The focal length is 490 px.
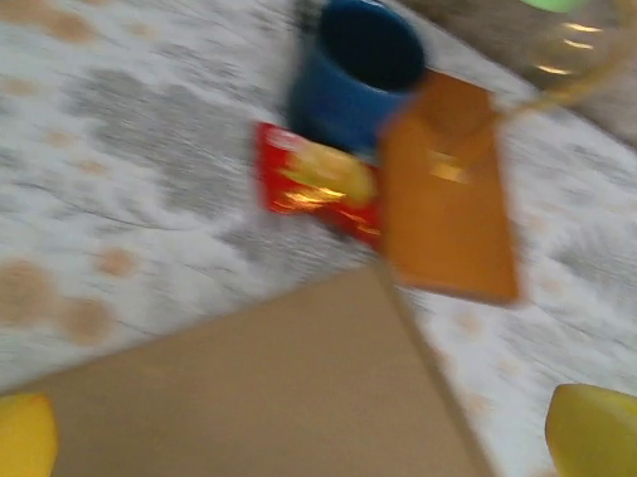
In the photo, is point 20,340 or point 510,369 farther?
point 510,369

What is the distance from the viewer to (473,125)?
1.439 ft

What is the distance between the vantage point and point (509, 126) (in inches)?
19.16

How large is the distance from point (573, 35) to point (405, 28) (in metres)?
0.242

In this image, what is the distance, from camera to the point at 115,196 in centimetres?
30.5

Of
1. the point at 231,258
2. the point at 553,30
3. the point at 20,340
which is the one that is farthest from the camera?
the point at 553,30

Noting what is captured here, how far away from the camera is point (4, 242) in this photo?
269 mm

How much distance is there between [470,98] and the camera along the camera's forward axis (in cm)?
45.3

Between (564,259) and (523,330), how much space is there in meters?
0.092

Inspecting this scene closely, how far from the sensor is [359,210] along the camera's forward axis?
13.19 inches

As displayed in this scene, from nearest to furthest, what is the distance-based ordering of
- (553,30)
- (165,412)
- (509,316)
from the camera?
(165,412) < (509,316) < (553,30)

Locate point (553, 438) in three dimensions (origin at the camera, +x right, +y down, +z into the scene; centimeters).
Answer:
(4.5, 3.8, 9.5)

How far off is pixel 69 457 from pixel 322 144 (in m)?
0.256

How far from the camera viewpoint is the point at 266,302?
0.835 feet

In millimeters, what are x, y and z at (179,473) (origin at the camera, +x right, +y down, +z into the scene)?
(-60, 101, 207)

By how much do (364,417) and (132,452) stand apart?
4.35 inches

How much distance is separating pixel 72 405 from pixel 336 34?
0.934ft

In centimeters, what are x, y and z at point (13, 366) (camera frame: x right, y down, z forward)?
(-15.9, 6.7, 24.5)

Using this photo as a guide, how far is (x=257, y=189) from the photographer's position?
0.347 m

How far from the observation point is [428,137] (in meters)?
0.410

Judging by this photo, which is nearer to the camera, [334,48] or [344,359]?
[344,359]

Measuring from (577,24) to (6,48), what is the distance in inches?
19.61

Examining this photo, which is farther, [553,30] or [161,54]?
[553,30]
